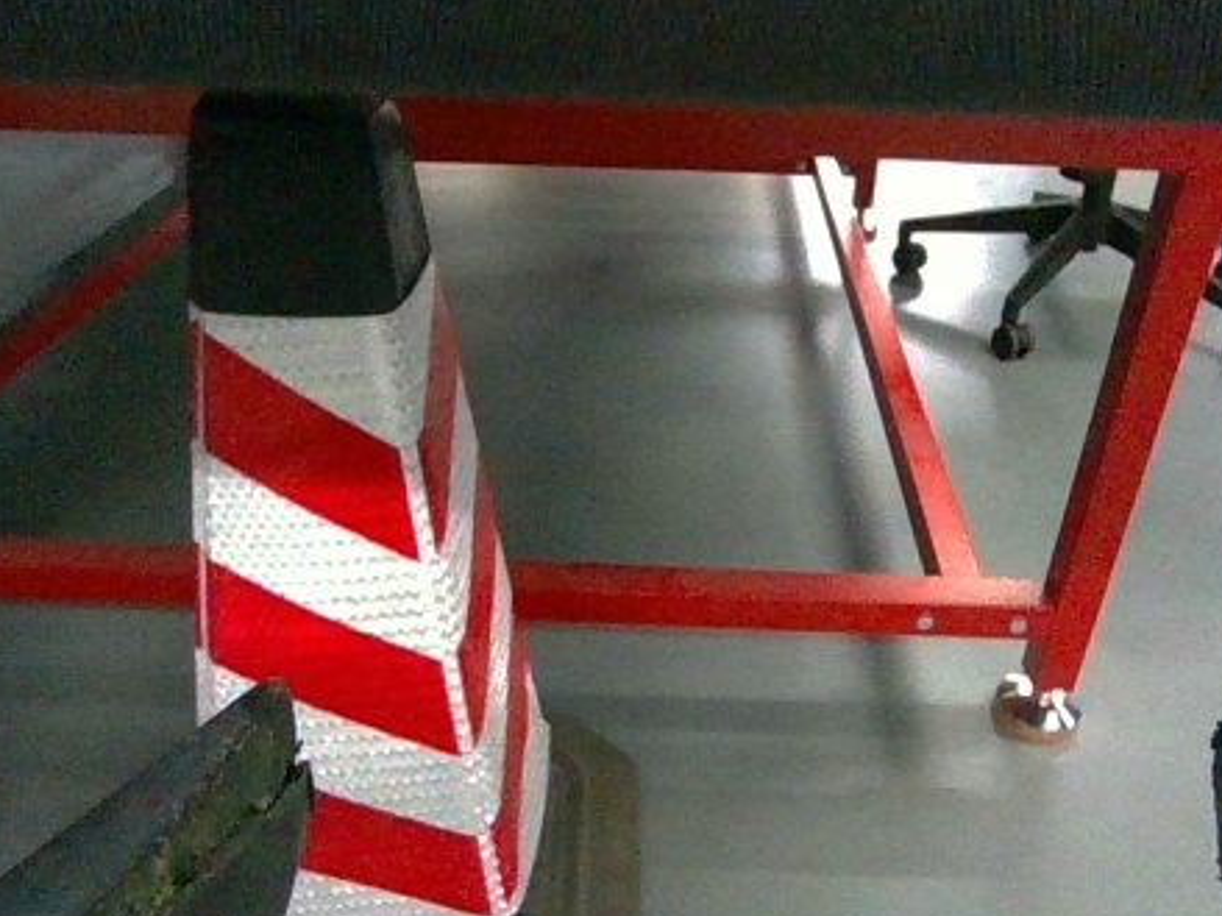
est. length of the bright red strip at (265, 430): 11.9 centimeters
